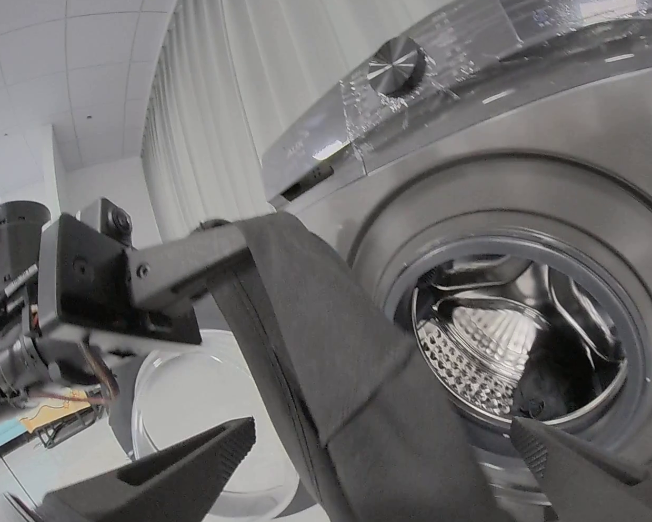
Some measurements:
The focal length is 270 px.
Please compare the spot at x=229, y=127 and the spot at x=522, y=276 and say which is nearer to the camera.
It's the spot at x=522, y=276.
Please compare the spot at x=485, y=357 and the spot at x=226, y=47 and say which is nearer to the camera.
It's the spot at x=485, y=357.
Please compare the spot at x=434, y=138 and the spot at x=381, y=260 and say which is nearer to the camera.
It's the spot at x=434, y=138.
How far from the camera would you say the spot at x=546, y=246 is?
Roughly 0.183 metres.
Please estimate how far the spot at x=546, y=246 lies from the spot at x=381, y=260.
Just about 0.191 metres.
